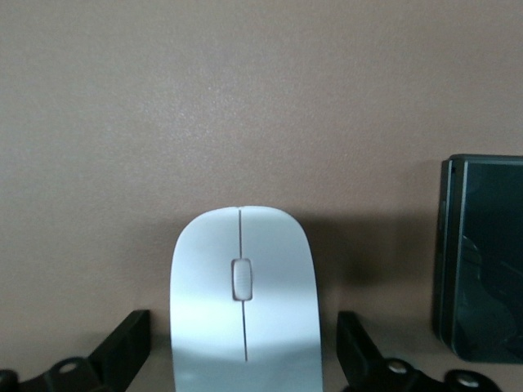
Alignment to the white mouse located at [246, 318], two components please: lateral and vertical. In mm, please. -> Right by 3 mm, then up by 18 mm.
